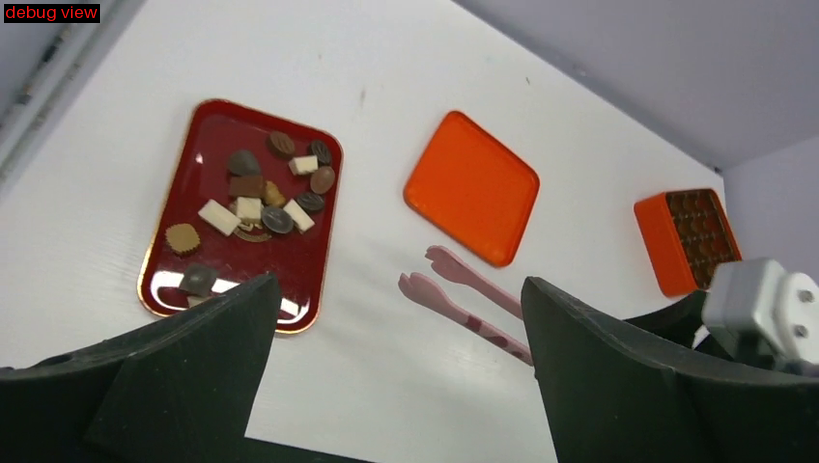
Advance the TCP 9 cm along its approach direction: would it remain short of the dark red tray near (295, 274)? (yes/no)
yes

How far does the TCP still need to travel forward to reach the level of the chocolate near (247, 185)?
23.3 cm

